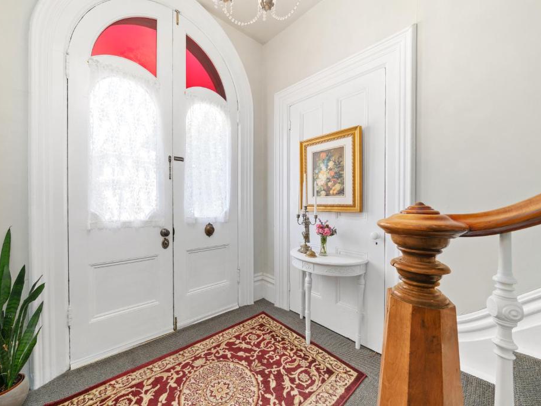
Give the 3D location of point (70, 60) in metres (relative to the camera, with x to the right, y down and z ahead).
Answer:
(-1.39, -0.99, 1.62)

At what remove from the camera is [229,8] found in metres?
2.31

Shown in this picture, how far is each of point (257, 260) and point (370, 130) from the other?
1.81 metres

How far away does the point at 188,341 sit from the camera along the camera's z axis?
6.36 ft

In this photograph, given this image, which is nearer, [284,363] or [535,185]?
[535,185]

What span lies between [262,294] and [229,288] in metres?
0.49

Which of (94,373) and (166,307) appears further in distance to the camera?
(166,307)

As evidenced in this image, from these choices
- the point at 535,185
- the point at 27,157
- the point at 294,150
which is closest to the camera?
the point at 535,185

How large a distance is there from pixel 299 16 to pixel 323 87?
895mm

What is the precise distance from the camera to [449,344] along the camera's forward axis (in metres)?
0.46

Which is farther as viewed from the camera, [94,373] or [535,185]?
[94,373]

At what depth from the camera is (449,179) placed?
151 cm

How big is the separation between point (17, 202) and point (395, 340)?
212 centimetres

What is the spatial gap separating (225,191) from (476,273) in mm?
2065

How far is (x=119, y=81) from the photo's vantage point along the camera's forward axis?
1.81 metres

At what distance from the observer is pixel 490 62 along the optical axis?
1.37m

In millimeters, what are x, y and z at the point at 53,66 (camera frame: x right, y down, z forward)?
(-1445, -910, 1550)

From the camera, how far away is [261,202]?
2816 millimetres

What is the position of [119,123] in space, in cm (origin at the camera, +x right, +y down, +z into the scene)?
(-117, -61, 181)

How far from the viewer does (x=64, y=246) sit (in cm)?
159

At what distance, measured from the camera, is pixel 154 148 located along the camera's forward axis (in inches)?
77.5

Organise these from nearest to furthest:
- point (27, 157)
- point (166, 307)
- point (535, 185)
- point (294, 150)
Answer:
point (535, 185), point (27, 157), point (166, 307), point (294, 150)

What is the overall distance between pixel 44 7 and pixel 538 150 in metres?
3.05
